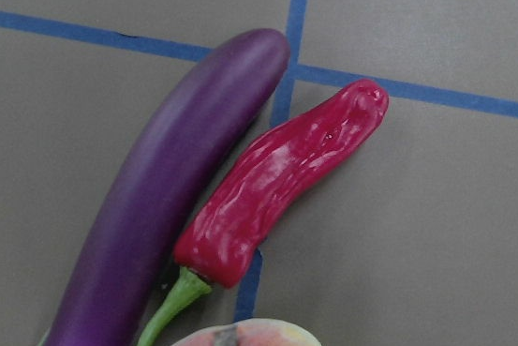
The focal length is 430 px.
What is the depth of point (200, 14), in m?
0.260
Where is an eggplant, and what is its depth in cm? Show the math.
Position in the image: (190, 134)
Opposite edges: (107, 194), (179, 232)
Apparent size = sqrt((179 - 107)^2 + (232 - 194)^2) = 81 px
True size: about 3.8 cm
Distance from the camera = focal length * true size / apparent size = 430 * 3.8 / 81 = 20.2 cm
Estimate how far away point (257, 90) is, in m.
0.219
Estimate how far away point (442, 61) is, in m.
0.257
